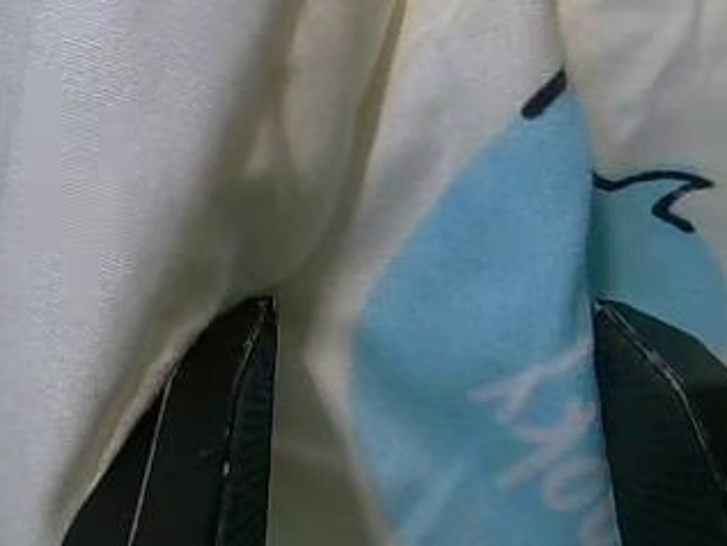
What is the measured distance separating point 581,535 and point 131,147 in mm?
68

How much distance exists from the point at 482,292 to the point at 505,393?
0.039 feet

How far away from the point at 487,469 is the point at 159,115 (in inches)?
2.21

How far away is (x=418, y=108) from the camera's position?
106mm

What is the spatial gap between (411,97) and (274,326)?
31 mm

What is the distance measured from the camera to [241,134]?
93 millimetres

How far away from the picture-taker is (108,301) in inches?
3.49

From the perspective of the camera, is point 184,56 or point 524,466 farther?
point 524,466

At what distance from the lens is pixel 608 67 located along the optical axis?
11.2 cm

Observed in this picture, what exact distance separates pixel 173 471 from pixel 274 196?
33 millimetres

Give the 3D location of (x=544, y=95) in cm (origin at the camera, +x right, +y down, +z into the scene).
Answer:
(2.1, -2.1, 10.8)

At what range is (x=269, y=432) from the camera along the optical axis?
0.350 ft

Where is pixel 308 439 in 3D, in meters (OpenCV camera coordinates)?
(-0.007, 0.020, 0.114)

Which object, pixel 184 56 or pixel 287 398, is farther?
pixel 287 398

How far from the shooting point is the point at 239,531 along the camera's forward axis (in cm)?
8.4

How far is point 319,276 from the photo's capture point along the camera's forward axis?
0.364ft

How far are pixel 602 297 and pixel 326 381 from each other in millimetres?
36

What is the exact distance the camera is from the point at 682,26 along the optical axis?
0.363 feet

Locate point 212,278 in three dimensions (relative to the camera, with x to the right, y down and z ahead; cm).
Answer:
(-1.6, 0.0, 9.8)

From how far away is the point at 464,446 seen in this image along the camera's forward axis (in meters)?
0.111
